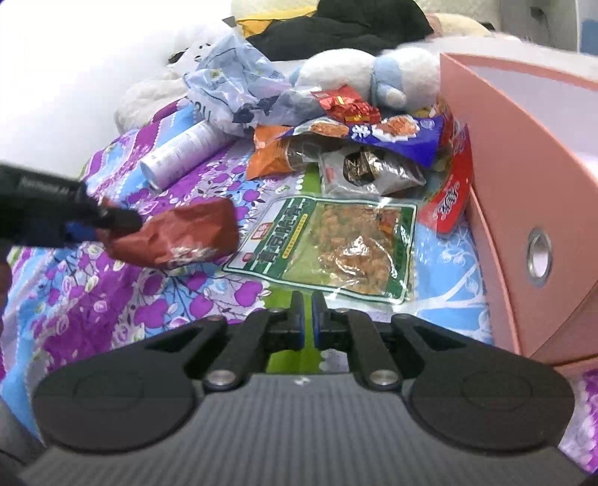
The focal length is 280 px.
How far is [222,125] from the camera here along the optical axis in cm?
36.2

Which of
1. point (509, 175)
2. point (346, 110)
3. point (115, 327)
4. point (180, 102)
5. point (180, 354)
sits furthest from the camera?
point (180, 102)

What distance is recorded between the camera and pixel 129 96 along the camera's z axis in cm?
68.7

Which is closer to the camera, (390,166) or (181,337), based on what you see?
(181,337)

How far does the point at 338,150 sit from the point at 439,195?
116 mm

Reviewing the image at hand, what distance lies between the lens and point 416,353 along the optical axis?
6.5cm

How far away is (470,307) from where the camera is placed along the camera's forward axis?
155 millimetres

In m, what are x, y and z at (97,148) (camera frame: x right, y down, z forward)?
(-0.978, -0.396, 1.010)

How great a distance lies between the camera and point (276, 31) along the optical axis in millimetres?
613

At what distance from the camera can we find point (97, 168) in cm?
53.4

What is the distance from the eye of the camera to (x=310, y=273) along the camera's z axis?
196 mm

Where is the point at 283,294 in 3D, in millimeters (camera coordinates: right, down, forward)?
(-13, 43, 188)

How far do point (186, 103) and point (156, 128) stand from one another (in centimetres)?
8.9

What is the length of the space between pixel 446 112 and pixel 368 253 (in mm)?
198

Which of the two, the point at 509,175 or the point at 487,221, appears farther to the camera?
the point at 487,221

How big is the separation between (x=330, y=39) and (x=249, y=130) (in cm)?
44.5

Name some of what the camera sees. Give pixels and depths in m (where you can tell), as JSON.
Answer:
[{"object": "dark clear pack", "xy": [374, 168]}, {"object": "pink box", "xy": [523, 180], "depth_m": 0.104}, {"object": "flat green snack bag", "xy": [329, 243], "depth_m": 0.210}, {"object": "blue-purple bag", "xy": [389, 135], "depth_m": 0.246}, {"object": "red packet", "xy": [450, 198], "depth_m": 0.211}]

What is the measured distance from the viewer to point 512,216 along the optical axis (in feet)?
0.40
